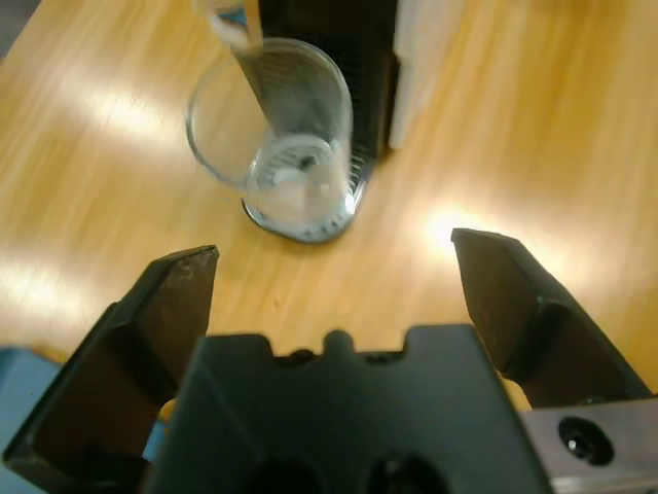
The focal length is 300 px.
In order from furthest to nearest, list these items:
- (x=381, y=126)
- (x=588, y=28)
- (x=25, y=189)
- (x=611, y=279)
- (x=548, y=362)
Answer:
(x=25, y=189) > (x=588, y=28) > (x=611, y=279) > (x=381, y=126) > (x=548, y=362)

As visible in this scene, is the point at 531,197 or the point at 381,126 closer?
the point at 381,126

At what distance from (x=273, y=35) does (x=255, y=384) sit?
14.3 centimetres

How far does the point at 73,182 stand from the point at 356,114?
254mm

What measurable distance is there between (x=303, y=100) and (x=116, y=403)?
157 millimetres

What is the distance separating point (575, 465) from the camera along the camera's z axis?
42 millimetres

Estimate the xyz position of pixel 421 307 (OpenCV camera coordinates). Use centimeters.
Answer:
(6.1, 2.9, 22.0)

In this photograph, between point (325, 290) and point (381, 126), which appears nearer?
point (381, 126)

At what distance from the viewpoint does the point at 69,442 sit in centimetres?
5.6

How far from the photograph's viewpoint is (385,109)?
17.0 cm

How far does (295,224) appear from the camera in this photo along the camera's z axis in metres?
0.199

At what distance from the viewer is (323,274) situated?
0.229 meters

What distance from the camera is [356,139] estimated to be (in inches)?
7.88

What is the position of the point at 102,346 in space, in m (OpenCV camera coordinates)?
(-0.051, 0.017, 0.067)

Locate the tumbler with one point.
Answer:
(279, 134)

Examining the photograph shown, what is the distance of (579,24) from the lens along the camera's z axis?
0.787 feet

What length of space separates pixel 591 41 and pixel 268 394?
0.351m

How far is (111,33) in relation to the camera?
282 millimetres
